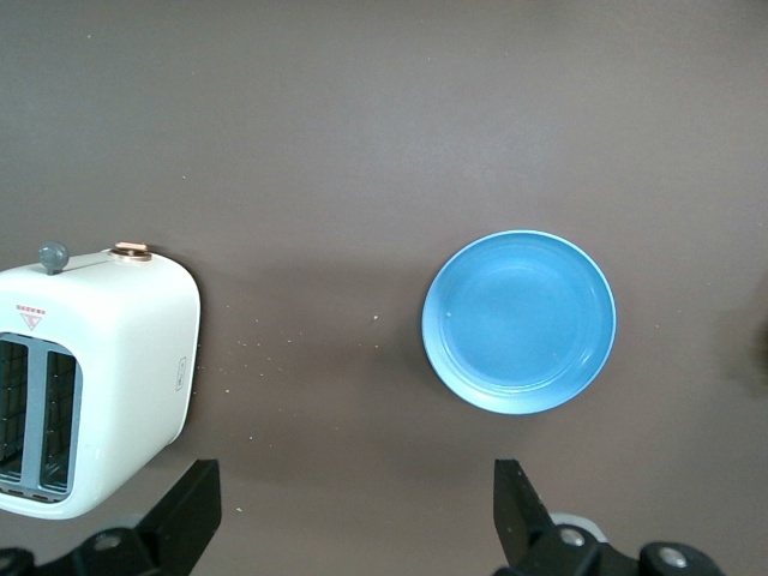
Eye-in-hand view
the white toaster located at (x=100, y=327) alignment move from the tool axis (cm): 22.2 to the left, 1.7 up
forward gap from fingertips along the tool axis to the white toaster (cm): 21.0
